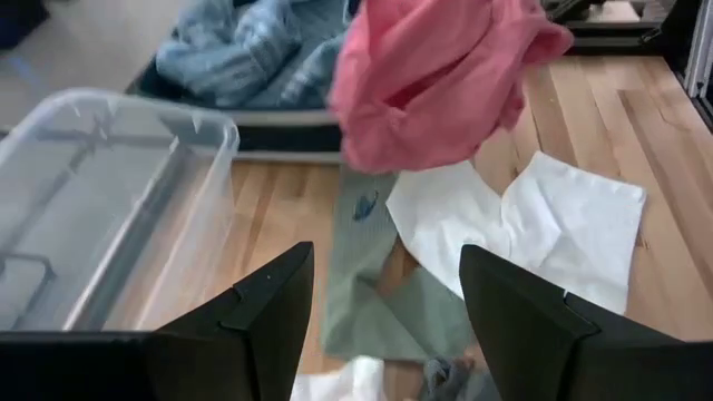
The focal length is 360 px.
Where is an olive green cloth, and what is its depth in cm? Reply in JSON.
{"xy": [407, 326], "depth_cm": 36.9}
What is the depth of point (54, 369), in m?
0.035
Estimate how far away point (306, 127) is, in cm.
47.3
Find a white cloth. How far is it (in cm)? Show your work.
Position in the image: (558, 227)
Endpoints: (390, 212), (634, 238)
Apparent size = √((634 − 390)² + (238 − 212)²) = 245 px
Real size ≈ 28.0 cm
Depth = focal length × real size ÷ apparent size = 360 × 28.0 ÷ 245 = 41.1 cm
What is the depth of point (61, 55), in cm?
236.1
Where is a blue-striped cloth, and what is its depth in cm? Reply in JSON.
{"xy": [248, 54], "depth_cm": 42.3}
